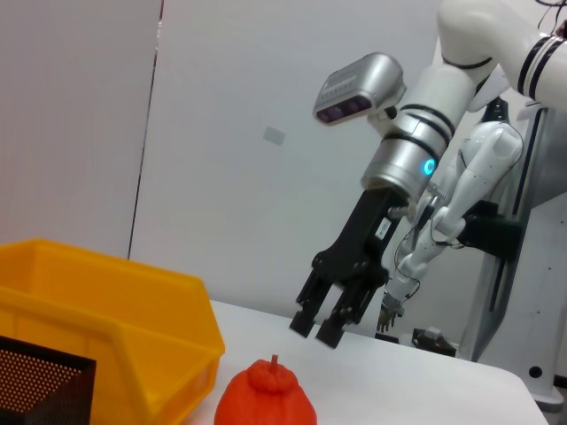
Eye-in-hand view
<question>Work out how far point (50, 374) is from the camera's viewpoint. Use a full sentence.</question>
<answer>The z-distance from the camera to point (50, 374) is 34.0 centimeters.</answer>
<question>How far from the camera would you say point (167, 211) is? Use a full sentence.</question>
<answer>The distance between the camera and point (167, 211) comes out to 82.3 centimeters.</answer>
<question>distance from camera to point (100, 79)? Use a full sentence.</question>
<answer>Point (100, 79) appears at a camera distance of 73.8 centimeters.</answer>
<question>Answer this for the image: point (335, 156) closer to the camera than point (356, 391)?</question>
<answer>no</answer>
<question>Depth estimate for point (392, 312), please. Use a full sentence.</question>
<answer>The camera depth at point (392, 312) is 195.7 centimeters.</answer>
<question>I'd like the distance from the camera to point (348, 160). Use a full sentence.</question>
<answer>Along the camera's viewing axis, point (348, 160) is 77.7 centimeters out.</answer>
